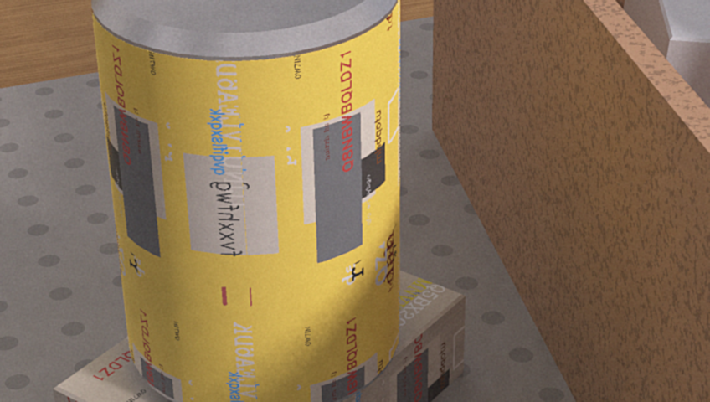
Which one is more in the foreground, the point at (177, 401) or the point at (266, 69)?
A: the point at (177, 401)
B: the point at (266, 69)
B
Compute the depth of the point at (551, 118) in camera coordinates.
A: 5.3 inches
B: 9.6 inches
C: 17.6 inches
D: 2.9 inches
C
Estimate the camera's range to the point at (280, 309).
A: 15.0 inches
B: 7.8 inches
A
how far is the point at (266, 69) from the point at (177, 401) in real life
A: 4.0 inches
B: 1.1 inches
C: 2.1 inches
A
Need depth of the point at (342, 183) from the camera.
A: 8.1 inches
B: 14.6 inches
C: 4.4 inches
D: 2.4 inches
B
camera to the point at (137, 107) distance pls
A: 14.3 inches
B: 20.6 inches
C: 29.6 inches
A
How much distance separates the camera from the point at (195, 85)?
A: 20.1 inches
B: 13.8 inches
B
